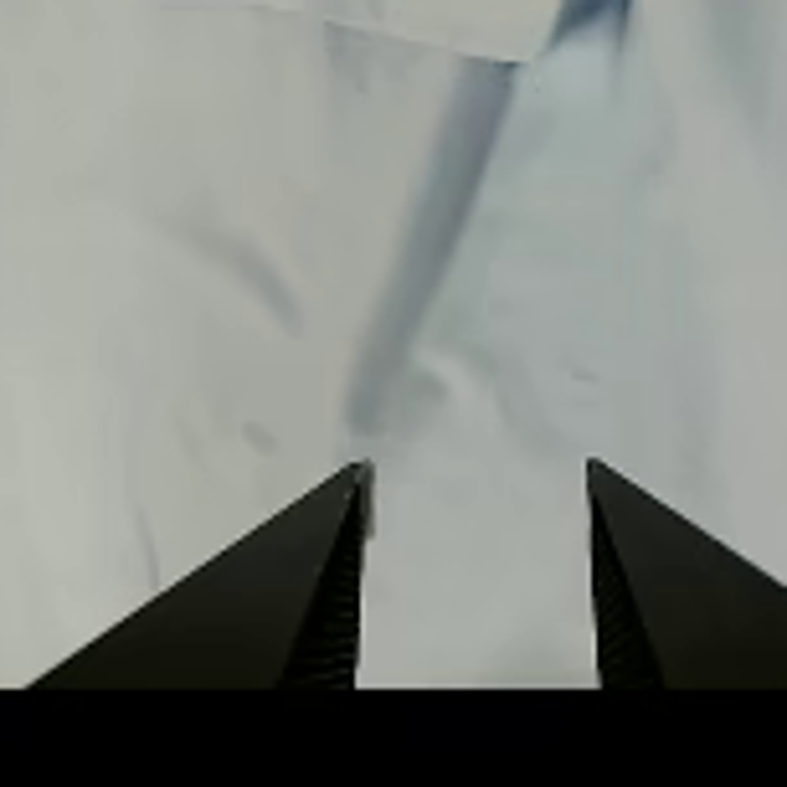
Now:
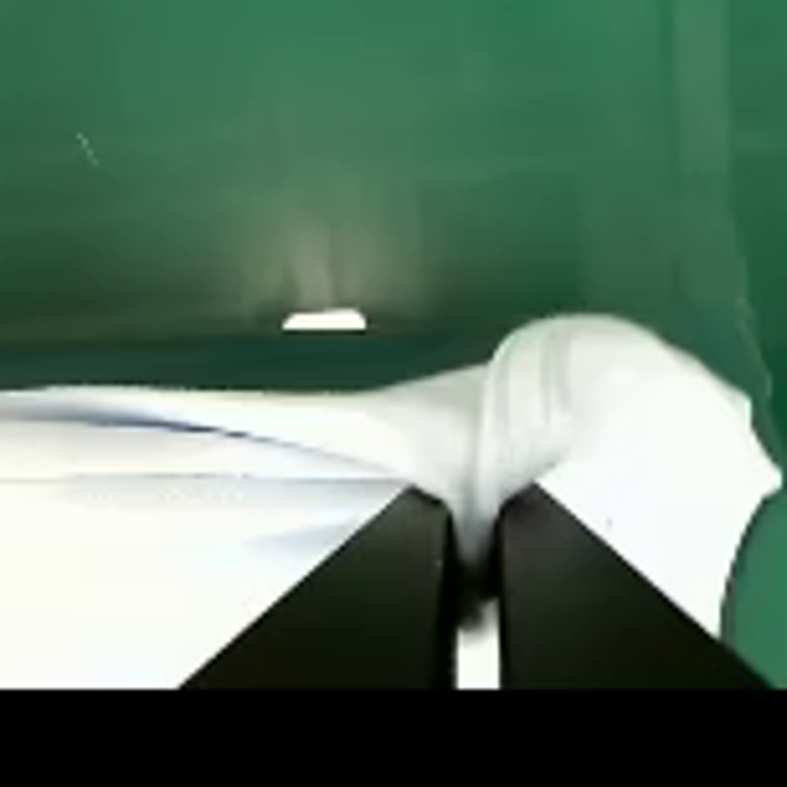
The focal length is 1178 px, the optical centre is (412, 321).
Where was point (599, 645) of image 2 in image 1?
on the gripper
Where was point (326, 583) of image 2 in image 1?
on the gripper
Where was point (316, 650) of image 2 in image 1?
on the gripper
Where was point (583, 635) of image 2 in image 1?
on the gripper
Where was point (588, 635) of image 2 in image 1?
on the gripper
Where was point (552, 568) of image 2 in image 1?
on the gripper
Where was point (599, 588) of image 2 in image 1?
on the gripper
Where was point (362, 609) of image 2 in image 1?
on the gripper
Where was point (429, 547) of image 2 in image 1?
on the gripper
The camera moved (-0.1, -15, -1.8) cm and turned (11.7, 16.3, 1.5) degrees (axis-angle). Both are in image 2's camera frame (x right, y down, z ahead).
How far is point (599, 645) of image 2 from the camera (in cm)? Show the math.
Same point in image 1: it moves with the camera, so can't triangulate
Estimated depth ≈ 11.0 cm
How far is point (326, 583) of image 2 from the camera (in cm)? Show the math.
Same point in image 1: it moves with the camera, so can't triangulate
Estimated depth ≈ 12.5 cm
